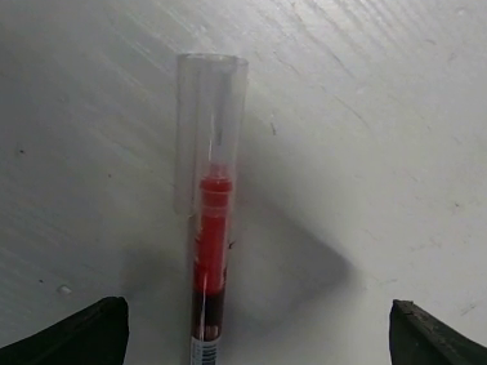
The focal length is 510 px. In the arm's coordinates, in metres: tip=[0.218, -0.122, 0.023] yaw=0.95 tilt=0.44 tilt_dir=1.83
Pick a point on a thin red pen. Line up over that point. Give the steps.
Thin red pen: at (209, 289)
Where the gripper would land: (244, 284)
Gap right in the picture ≈ -0.013 m
Gap up in the picture ≈ 0.006 m
Picture right, in the arm's axes = (cos(yaw), sin(yaw)) = (cos(0.95), sin(0.95)) = (0.582, 0.813)
Picture up, in the arm's axes = (-sin(yaw), cos(yaw)) = (-0.813, 0.582)
Move = gap right × picture right + gap up × picture up = -0.013 × (0.582, 0.813) + 0.006 × (-0.813, 0.582) = (-0.012, -0.007) m
New position = tip + move = (0.218, -0.122) + (-0.012, -0.007) = (0.206, -0.129) m
Distance to move = √((-0.012)² + (-0.007)²) = 0.014 m
Lined up before moving (within 0.02 m)? 0.014 < 0.02, so yes
